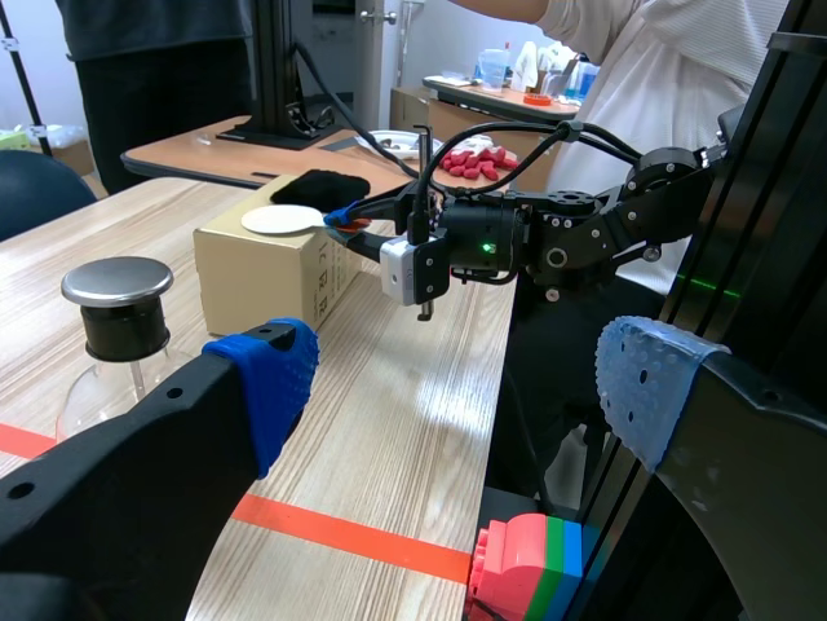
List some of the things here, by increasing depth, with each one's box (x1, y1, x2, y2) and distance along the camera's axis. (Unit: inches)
1. red green blue block: [466, 514, 583, 621]; 10.2 in
2. cardboard box: [194, 176, 362, 335]; 17.2 in
3. black cloth: [270, 169, 371, 213]; 19.5 in
4. blue chair: [0, 150, 96, 242]; 25.8 in
5. black monitor: [217, 0, 337, 150]; 41.5 in
6. white plate: [355, 131, 443, 159]; 42.1 in
7. black cloth: [76, 39, 251, 194]; 45.9 in
8. clear plastic cup: [479, 49, 509, 92]; 73.9 in
9. cardboard box: [31, 140, 94, 177]; 78.1 in
10. cardboard box: [389, 87, 430, 132]; 91.1 in

